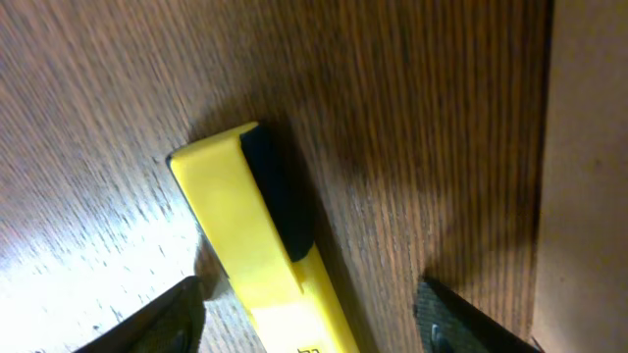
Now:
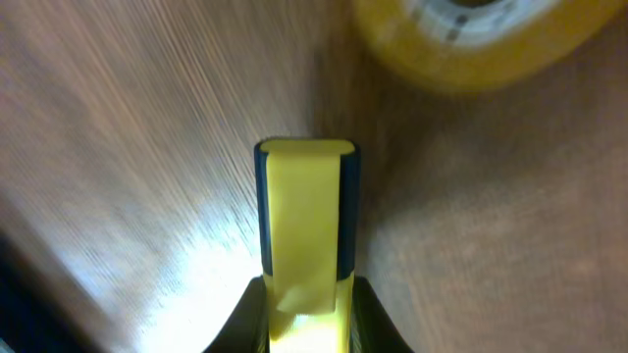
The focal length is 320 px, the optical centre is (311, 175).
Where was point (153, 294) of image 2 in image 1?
out of view
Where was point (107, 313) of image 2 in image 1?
out of view
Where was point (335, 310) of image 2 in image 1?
moved
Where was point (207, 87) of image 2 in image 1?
out of view
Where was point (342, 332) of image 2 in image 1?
moved
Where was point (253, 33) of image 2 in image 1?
out of view
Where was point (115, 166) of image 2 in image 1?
out of view
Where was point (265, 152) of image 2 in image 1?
moved
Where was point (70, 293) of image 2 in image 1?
out of view
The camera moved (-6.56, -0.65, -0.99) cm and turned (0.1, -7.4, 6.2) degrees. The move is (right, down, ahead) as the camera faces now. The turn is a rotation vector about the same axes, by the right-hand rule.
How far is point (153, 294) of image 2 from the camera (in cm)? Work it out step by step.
Same point in image 1: out of view, so can't triangulate
Depth by eye ≈ 12.3 cm
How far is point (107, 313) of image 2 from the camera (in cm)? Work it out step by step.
Same point in image 1: out of view, so can't triangulate
Depth by eye ≈ 13.0 cm
